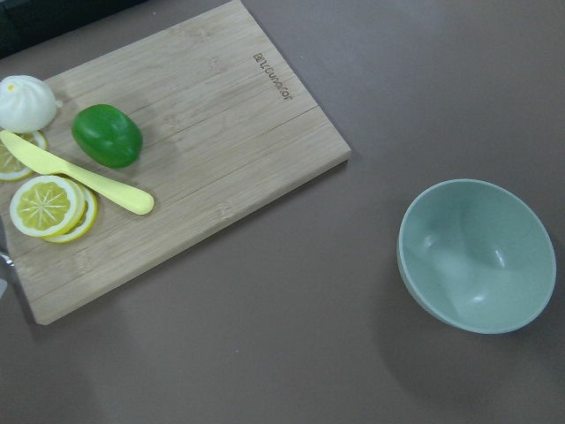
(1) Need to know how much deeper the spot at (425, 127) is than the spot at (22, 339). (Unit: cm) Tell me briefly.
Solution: That's about 9.7 cm.
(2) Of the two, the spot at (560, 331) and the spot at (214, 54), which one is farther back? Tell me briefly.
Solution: The farther one is the spot at (214, 54).
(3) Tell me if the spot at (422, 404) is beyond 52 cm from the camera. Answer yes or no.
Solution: no
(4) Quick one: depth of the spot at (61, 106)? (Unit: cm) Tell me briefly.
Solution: The camera is 42.0 cm from the spot at (61, 106).
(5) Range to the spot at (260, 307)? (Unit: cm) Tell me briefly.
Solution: I'd estimate 37.8 cm.
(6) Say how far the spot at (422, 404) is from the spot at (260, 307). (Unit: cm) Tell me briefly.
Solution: The distance is about 16.3 cm.
